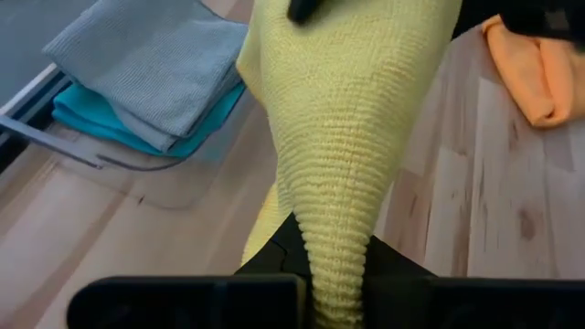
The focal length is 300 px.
Along the camera's viewing axis, the folded teal towel at (101, 113) is 0.253 metres out.
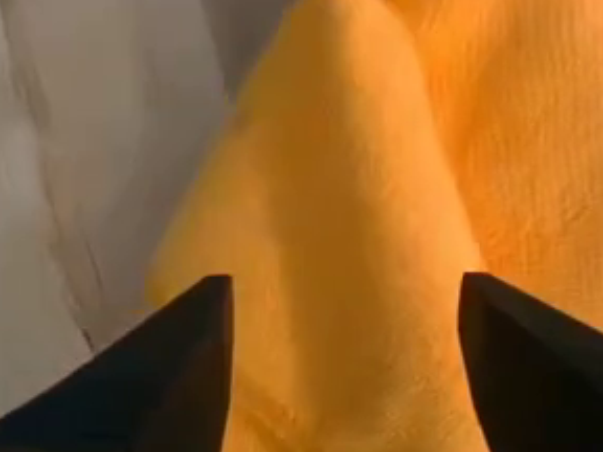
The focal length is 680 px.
Along the camera's viewing axis, the spot at (237, 195) is 0.151 metres out.
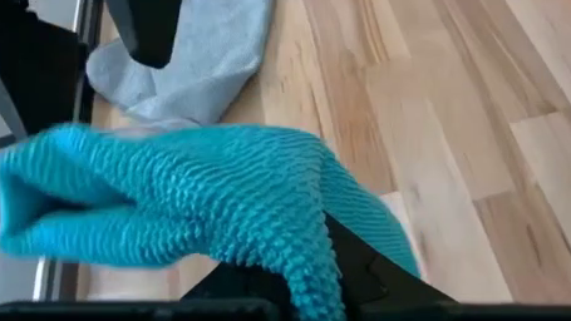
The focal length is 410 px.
Along the camera's viewing axis, the teal towel at (172, 205) is 0.083 metres out.
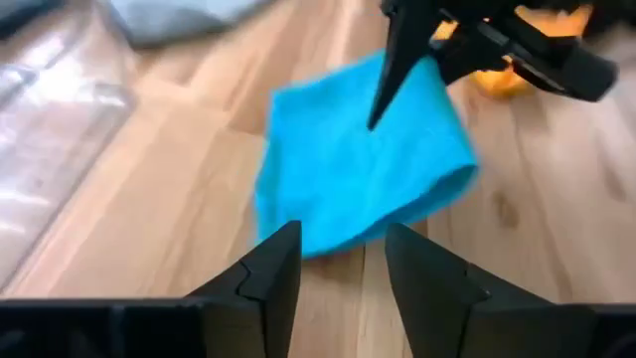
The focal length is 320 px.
Along the camera's viewing axis, the teal cloth at (358, 159) is 0.242 metres out.
